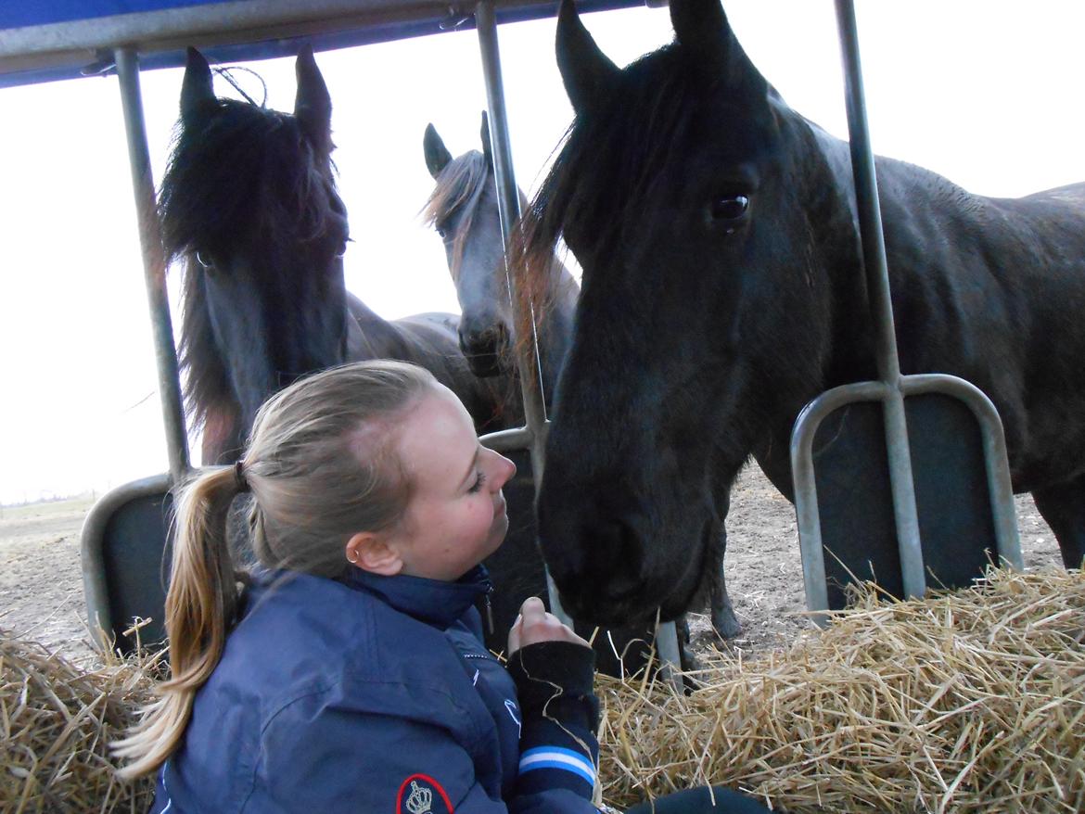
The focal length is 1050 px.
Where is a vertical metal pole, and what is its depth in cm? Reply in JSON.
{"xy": [153, 262], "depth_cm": 161.6}
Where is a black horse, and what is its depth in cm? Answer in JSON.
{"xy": [274, 260], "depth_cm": 174.0}
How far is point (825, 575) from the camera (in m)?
1.614
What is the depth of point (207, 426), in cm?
188.0
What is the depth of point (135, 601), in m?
1.603
